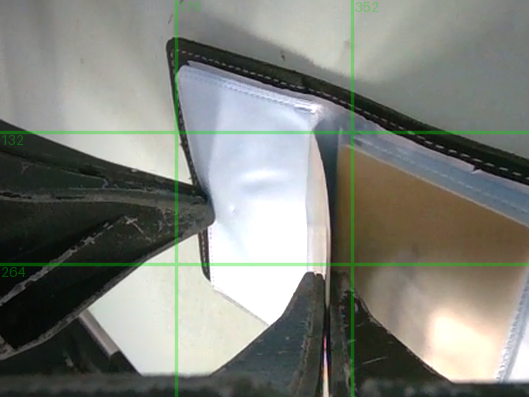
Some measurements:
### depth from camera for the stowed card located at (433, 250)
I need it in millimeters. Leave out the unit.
132

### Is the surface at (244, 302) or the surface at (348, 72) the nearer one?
surface at (348, 72)

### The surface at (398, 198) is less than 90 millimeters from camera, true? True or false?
false

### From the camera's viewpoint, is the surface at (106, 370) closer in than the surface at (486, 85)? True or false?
false

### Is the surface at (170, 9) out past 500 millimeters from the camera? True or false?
false

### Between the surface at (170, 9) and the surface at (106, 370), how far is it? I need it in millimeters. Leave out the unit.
306

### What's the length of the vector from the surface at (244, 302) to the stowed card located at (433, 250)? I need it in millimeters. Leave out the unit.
99

